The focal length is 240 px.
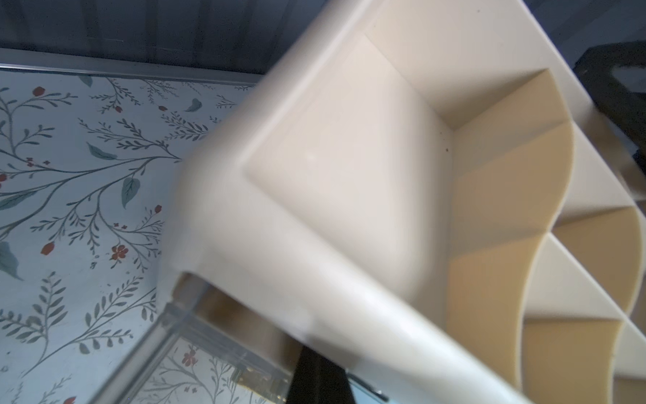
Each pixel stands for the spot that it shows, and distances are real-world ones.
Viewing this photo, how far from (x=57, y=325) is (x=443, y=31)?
0.321 metres

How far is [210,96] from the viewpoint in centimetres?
34.2

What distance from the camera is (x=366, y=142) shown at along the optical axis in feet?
0.344

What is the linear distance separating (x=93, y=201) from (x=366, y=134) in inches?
10.65

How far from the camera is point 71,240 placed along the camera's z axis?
212 mm

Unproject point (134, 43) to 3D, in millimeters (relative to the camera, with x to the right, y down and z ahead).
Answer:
(-224, -177, 286)

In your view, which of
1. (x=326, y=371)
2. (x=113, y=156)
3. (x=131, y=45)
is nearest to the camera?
(x=326, y=371)

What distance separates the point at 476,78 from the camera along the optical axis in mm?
119

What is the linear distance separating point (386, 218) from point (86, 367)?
26.1 cm

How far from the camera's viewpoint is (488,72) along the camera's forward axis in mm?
116

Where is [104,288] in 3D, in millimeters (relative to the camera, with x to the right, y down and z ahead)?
(-194, 72, 212)

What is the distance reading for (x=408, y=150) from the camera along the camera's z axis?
119 millimetres

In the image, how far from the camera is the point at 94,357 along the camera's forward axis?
0.194 meters

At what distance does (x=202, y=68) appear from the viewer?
35.6 cm

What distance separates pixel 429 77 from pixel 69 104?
34.1 centimetres

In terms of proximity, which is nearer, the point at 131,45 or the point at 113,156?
the point at 113,156

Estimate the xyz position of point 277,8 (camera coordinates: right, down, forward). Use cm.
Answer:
(-6.2, -24.4, 32.7)

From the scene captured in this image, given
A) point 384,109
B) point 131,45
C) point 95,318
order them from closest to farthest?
point 384,109
point 95,318
point 131,45

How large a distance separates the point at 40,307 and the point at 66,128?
159 mm

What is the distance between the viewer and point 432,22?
108 mm

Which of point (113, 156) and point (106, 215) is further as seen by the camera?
point (113, 156)

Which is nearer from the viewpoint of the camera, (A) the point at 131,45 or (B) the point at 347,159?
(B) the point at 347,159

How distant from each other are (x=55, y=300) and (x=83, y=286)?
0.018m
